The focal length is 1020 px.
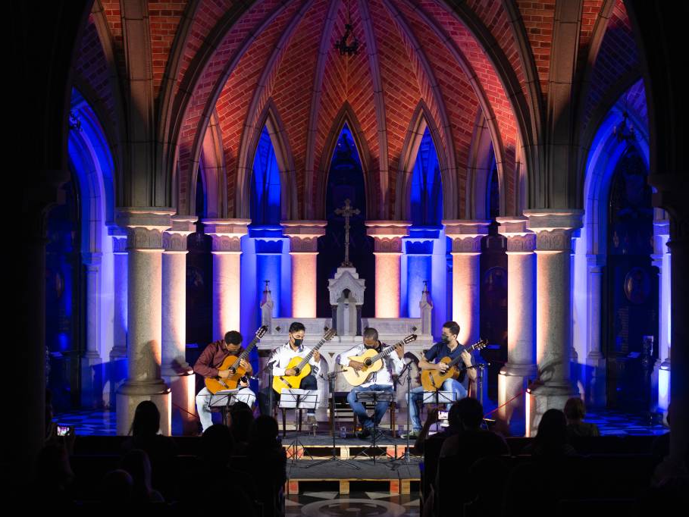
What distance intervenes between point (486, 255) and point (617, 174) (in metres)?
3.21

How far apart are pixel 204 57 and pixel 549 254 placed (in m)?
4.75

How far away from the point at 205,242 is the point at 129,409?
8877mm

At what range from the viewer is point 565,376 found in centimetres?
1222

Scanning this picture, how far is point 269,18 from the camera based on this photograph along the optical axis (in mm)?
14058

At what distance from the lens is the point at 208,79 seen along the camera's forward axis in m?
13.5

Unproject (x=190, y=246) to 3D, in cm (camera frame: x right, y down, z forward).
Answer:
(-307, -23, 2052)

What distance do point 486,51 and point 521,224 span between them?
3313 millimetres

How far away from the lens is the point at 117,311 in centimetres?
1821

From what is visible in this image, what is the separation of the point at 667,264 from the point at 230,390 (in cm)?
764

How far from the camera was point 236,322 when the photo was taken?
16.8 m

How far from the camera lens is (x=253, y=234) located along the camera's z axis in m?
19.3

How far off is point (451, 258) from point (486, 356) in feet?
6.81

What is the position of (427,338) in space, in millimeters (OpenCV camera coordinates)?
(1269, 1217, 15567)

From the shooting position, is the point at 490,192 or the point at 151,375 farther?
the point at 490,192

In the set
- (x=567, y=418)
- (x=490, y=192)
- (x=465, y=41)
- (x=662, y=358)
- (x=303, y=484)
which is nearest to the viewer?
(x=567, y=418)

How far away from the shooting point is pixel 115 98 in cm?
1166

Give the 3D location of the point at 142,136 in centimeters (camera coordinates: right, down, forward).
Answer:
(-232, -140, 1179)

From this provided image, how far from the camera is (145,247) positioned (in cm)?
1214

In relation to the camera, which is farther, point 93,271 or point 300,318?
point 93,271

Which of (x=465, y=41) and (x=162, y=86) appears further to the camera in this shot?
(x=465, y=41)

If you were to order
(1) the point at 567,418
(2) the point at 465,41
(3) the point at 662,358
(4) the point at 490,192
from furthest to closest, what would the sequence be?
1. (4) the point at 490,192
2. (3) the point at 662,358
3. (2) the point at 465,41
4. (1) the point at 567,418

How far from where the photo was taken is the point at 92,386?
18217 mm
